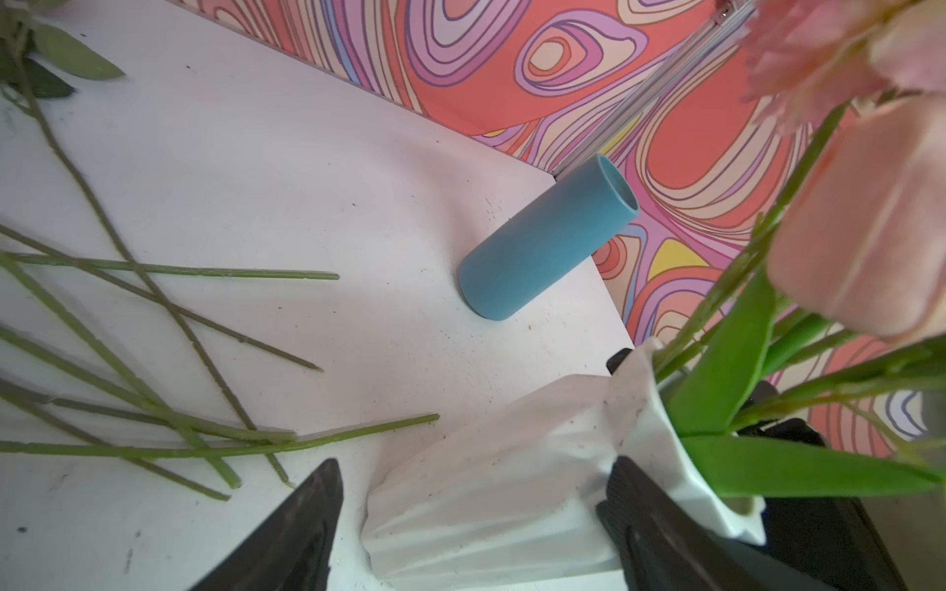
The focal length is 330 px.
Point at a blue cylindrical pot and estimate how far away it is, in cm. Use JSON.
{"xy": [576, 216], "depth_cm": 32.8}
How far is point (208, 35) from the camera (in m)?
0.370
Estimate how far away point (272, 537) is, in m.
0.066
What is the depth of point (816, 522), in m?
0.120
